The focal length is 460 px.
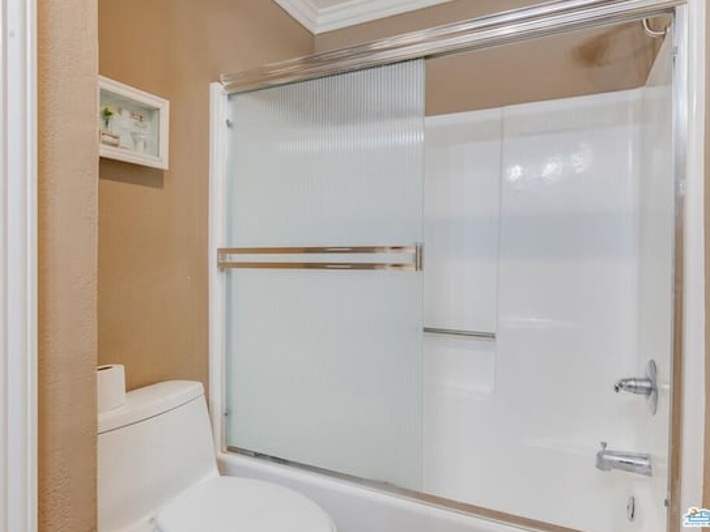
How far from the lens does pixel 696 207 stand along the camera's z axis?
3.72 feet

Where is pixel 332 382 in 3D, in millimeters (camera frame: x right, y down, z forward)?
(-80, 410, 1608)

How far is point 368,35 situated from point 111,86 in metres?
1.46

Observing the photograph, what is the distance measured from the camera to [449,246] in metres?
2.25

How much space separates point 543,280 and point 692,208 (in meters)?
0.96

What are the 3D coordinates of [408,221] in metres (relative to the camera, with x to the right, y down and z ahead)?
(0.17, -0.14, 1.44)

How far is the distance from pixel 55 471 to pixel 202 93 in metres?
1.40

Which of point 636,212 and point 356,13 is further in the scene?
point 356,13

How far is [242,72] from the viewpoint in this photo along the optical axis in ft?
5.50

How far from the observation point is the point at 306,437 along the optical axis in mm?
1657

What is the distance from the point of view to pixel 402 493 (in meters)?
1.48

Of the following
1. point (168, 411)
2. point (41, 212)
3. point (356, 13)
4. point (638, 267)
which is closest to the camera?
point (41, 212)

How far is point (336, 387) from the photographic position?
160cm

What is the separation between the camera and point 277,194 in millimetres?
1669

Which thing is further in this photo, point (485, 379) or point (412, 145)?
point (485, 379)

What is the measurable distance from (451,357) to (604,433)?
0.69m

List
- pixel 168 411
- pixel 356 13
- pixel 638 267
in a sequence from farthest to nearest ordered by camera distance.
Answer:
pixel 356 13
pixel 638 267
pixel 168 411

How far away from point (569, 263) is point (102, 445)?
74.0 inches

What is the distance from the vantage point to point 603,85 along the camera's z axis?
77.1 inches

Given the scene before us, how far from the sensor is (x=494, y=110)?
2134 millimetres

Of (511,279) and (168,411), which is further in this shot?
(511,279)

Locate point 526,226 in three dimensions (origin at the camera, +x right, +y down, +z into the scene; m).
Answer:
(0.77, -0.18, 2.10)

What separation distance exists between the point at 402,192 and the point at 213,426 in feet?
3.72
